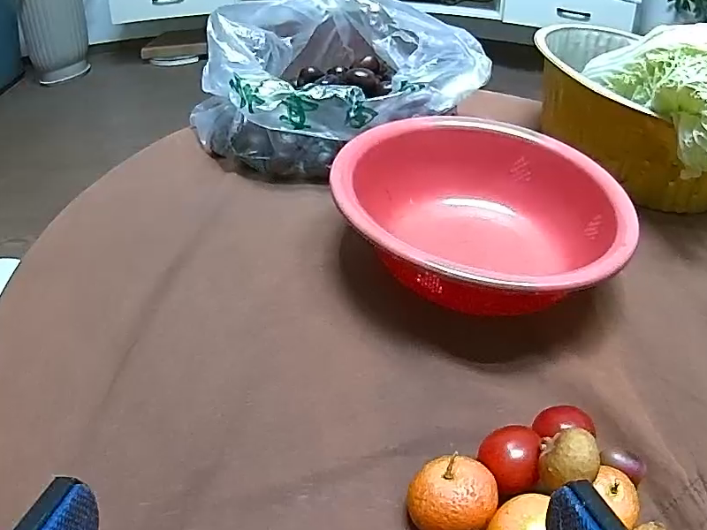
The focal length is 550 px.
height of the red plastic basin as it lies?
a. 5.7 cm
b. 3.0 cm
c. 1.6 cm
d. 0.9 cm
a. 5.7 cm
